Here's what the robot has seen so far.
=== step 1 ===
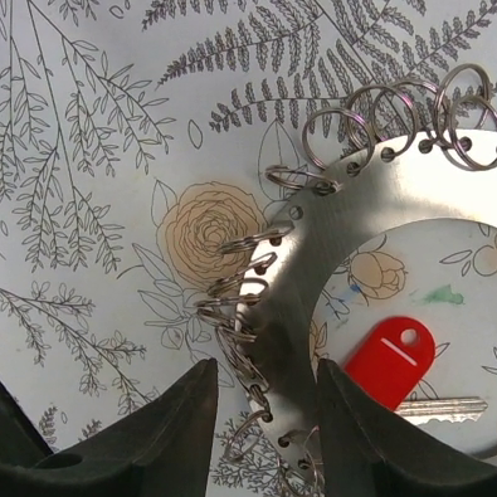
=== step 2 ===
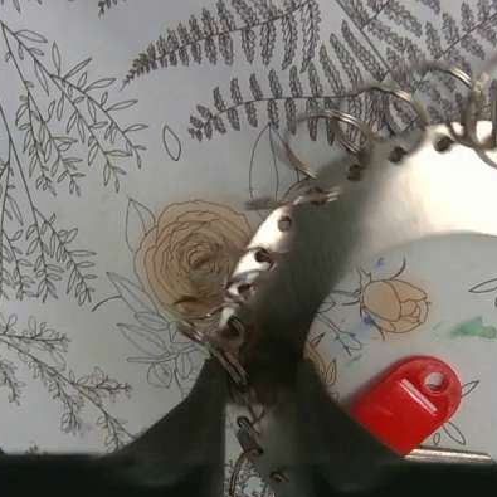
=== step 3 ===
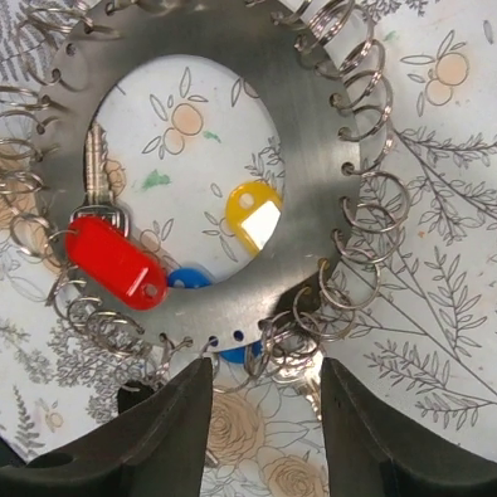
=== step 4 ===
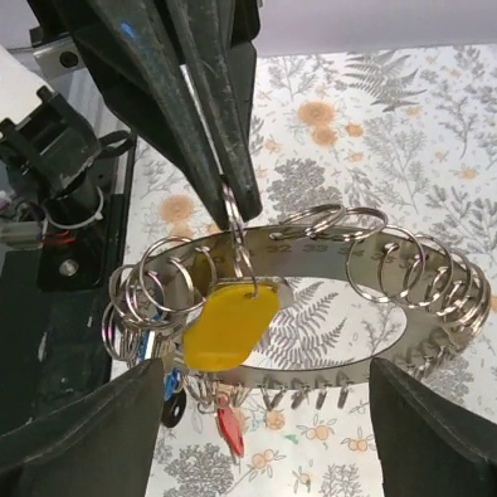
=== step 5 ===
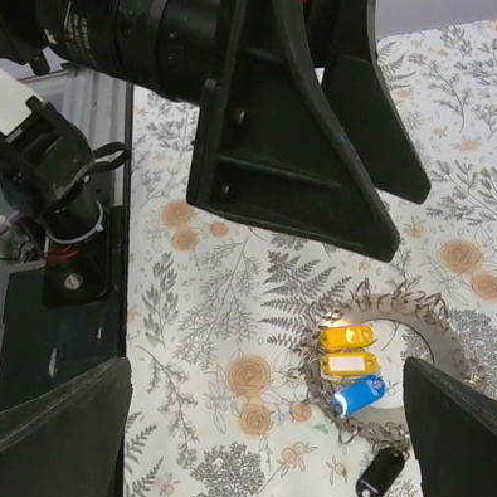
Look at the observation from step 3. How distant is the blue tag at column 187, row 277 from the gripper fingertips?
0.070 m
